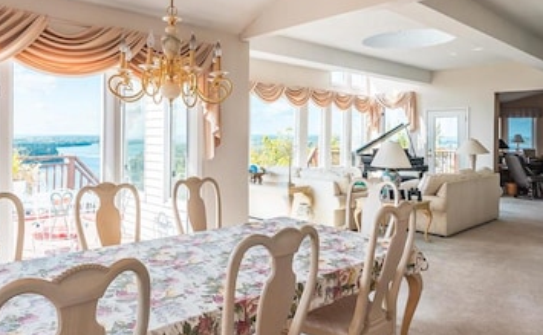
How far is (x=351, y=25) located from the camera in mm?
5953

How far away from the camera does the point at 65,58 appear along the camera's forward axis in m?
3.14

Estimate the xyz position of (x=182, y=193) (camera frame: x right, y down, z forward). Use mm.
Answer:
(-924, 263, 4343)

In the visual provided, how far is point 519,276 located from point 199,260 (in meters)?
3.62

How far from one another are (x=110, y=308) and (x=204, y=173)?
9.37 ft

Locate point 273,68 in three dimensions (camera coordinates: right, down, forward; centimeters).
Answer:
(-1, -184, 797)

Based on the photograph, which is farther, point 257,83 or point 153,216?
point 257,83

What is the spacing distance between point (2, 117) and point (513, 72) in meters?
9.96

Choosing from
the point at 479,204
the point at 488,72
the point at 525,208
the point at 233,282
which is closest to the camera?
the point at 233,282

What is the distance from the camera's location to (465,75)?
10.4m

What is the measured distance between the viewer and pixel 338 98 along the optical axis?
9329 millimetres

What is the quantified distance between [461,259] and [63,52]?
14.7 feet

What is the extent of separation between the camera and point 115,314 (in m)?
1.45

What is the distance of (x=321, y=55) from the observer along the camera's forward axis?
24.0ft

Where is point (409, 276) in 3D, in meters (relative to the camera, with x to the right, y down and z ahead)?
(0.78, 0.63, 2.62)

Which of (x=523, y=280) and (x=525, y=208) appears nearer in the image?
(x=523, y=280)

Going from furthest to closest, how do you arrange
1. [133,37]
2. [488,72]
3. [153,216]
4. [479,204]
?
[488,72]
[479,204]
[153,216]
[133,37]

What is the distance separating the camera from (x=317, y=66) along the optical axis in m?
7.64

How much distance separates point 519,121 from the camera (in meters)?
12.7

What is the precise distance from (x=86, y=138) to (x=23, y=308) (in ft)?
7.64

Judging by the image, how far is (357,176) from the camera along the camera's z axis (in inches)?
276

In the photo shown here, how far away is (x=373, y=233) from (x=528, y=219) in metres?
6.55

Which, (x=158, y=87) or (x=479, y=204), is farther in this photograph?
(x=479, y=204)
